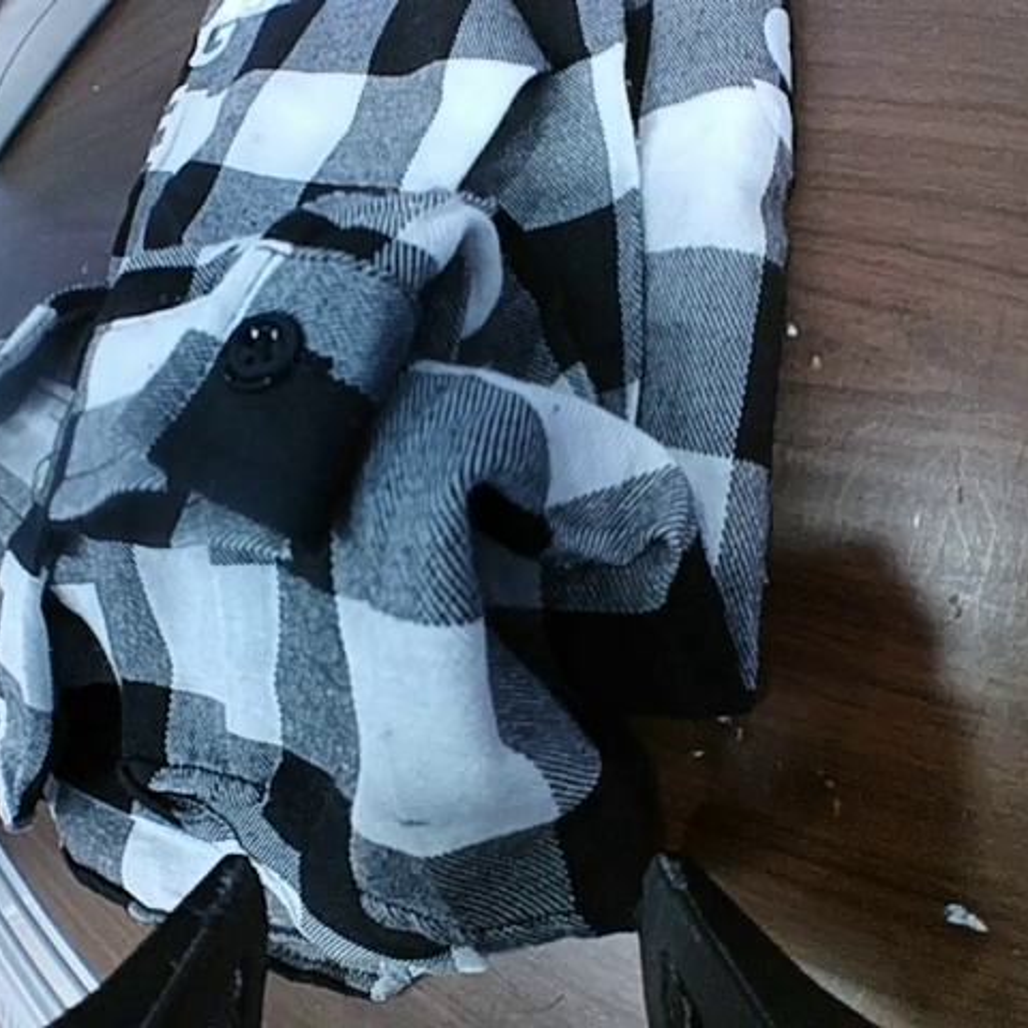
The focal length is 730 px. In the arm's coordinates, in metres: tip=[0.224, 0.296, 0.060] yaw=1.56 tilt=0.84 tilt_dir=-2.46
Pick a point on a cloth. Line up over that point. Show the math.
Cloth: pixel (341, 515)
Where the gripper would land: (484, 884)
Error right in the image ~ -0.009 m
Error up in the image ~ 0.055 m
Image right, in the arm's axes = (cos(yaw), sin(yaw)) = (cos(1.56), sin(1.56)) = (0.011, 1.000)
Image up, in the arm's axes = (-sin(yaw), cos(yaw)) = (-1.000, 0.011)
Move = error right * image right + error up * image up = -0.009 * (0.011, 1.000) + 0.055 * (-1.000, 0.011) = (-0.055, -0.008) m
Target = tip + move = (0.224, 0.296) + (-0.055, -0.008) = (0.169, 0.288) m
Distance to move = sqrt((-0.055)**2 + (-0.008)**2) = 0.056 m
Already lined up (within 0.02 m)? 0.056 >= 0.02, so no
